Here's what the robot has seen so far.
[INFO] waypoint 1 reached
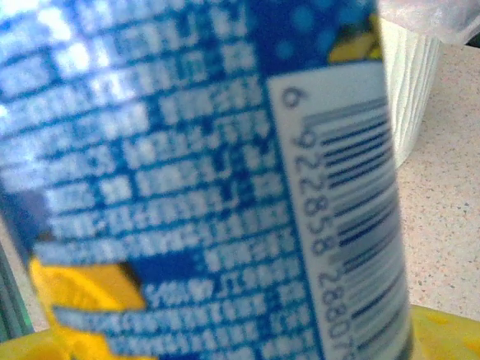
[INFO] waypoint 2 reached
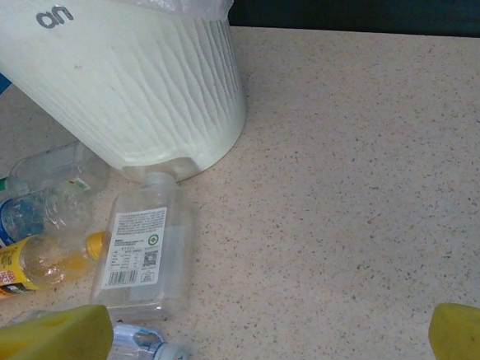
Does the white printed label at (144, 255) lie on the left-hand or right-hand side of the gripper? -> Left
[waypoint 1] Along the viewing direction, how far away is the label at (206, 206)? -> 2.0 in
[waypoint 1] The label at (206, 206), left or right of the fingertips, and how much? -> 0.4 in left
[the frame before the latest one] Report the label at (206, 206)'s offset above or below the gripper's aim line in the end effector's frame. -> 1.9 in up
